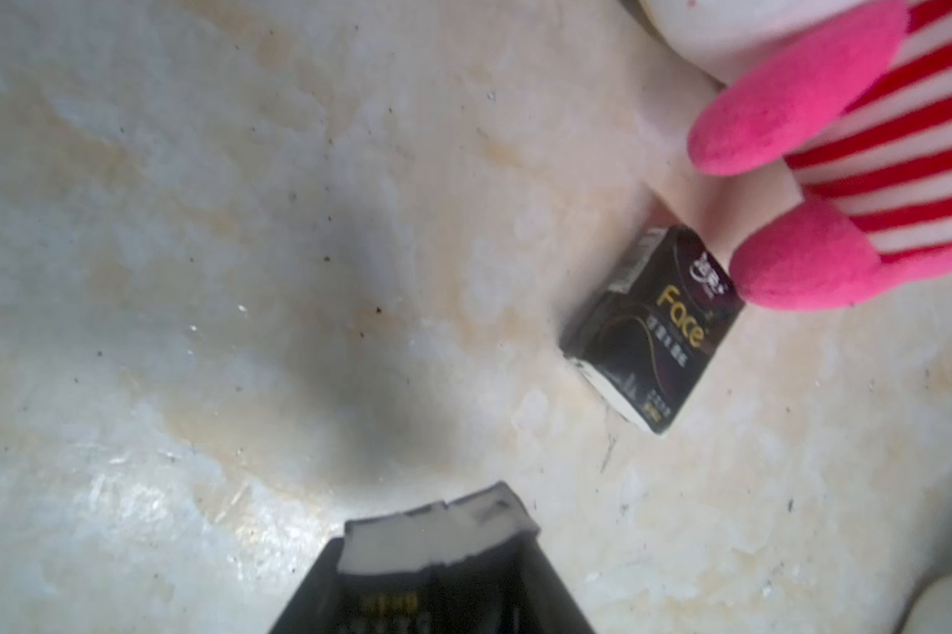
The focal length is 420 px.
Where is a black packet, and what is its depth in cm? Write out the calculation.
Pixel: (645, 340)
Opposite edges: (607, 285), (709, 362)
Size in the image = sqrt((709 - 607)^2 + (362 - 285)^2) = 128 px
Real size ≈ 4.7 cm
Distance from the camera = focal length * real size / size in the image = 420 * 4.7 / 128 = 15.4 cm
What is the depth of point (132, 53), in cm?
11.5
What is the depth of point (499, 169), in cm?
15.1
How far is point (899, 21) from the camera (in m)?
0.108
